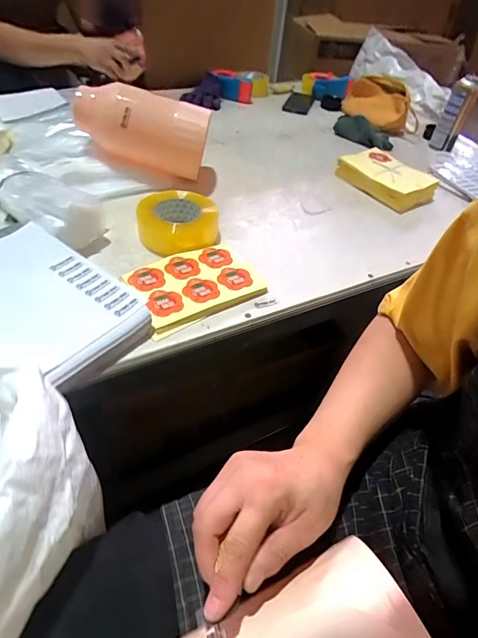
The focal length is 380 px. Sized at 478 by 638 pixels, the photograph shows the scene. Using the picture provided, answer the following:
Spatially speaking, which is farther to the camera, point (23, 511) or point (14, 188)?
point (14, 188)

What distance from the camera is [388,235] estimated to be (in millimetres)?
788

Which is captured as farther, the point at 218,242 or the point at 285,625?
the point at 218,242

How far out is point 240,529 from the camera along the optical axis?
26.0 centimetres

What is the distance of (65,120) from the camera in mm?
883

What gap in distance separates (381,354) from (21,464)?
1.109 ft

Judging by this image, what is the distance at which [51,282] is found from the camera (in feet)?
1.755

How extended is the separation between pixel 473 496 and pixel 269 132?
1024 mm

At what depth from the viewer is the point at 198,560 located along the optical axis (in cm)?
27.9

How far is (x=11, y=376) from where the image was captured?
0.340m

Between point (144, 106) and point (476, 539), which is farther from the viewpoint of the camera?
point (144, 106)

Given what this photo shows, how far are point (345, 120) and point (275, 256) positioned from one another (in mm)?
680

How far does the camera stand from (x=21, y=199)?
638 millimetres

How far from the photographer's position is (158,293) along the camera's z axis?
558 millimetres

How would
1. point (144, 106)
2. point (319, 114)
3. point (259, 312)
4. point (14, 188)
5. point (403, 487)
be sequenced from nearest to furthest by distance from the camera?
point (403, 487), point (259, 312), point (14, 188), point (144, 106), point (319, 114)

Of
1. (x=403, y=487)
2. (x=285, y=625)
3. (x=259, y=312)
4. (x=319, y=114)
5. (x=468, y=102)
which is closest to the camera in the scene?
(x=285, y=625)

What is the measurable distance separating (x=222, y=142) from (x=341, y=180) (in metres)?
0.311

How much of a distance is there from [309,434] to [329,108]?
1.184 metres

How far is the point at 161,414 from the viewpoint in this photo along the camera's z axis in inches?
29.99

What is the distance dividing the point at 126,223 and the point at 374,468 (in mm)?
585

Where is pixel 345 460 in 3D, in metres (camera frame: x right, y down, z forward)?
(0.095, 0.127, 0.336)

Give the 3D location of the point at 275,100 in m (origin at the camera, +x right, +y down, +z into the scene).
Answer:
(0.119, -0.708, 1.257)

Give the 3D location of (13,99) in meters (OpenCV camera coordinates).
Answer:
(-0.603, -0.584, 1.036)
